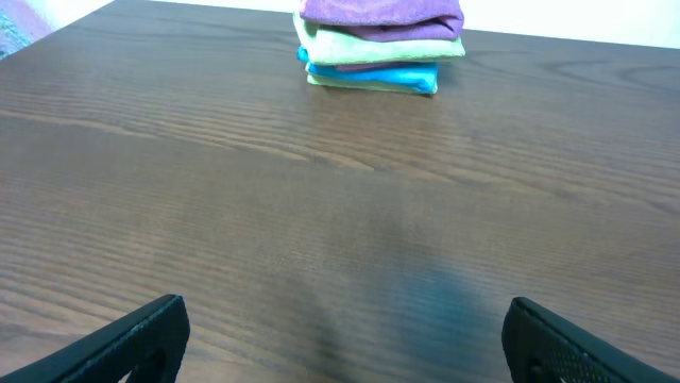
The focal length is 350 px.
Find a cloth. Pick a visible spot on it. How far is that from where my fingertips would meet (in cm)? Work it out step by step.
Where the fingertips would meet: at (339, 314), depth ≈ 9.5 cm
Cloth: at (336, 48), depth ≈ 34.5 cm
Forward = object depth − fingertip depth = 34.5 − 9.5 = 25.0 cm
Right of the fingertips ≈ -0.6 cm
Down from the fingertips ≈ -17.8 cm
Total distance = √(forward² + right² + down²) = √(25.0² + (-0.6)² + (-17.8)²) = 30.7 cm
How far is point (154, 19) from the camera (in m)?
0.56
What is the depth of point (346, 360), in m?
0.21
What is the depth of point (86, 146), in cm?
33.8
